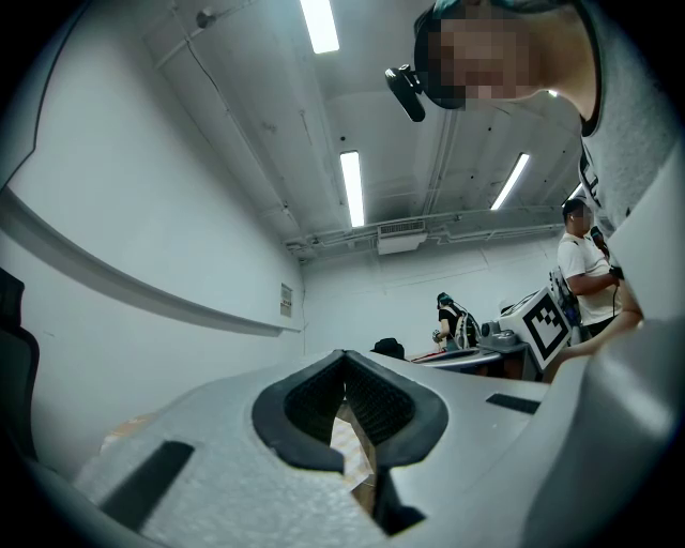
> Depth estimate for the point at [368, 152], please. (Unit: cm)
203.6 cm
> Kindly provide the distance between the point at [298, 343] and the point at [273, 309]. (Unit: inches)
48.0 in
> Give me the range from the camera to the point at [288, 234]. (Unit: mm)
3007 mm
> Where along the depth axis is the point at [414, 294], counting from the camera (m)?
3.227 m
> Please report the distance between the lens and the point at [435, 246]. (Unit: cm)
356.3 cm
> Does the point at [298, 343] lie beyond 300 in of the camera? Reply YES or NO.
NO
